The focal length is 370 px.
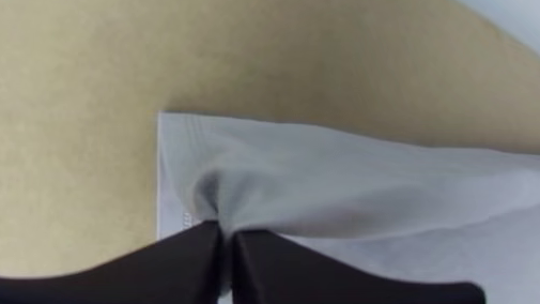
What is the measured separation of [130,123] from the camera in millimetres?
172

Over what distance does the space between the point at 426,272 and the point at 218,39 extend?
20.2 cm

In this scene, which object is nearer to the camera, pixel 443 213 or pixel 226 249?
pixel 226 249

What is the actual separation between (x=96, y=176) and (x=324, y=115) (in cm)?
13.3

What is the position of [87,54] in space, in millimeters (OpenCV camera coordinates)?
(-94, -50, 170)

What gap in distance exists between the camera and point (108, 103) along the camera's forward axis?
17.0cm

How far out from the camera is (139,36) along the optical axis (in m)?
0.184

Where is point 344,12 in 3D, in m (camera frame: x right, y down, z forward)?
(0.056, -0.100, 0.251)

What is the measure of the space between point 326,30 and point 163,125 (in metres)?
0.131

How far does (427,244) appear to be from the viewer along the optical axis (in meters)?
0.234

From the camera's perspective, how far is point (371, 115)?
0.236m

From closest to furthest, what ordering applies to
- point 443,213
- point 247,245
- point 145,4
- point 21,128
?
point 247,245 → point 21,128 → point 145,4 → point 443,213

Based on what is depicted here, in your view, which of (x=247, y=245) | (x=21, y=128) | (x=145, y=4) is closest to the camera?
(x=247, y=245)

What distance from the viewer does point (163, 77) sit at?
185mm

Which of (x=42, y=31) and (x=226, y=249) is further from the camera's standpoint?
(x=42, y=31)

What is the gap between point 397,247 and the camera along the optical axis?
0.222 m

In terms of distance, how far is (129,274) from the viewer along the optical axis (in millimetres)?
57

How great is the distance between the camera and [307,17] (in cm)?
23.5

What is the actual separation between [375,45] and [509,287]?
24.6cm

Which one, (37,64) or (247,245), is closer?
(247,245)

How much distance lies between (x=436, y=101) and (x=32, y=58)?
0.278 m

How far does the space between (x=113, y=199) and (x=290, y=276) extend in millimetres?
125

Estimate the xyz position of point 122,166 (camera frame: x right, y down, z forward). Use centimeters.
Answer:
(-7.0, 0.7, 16.6)
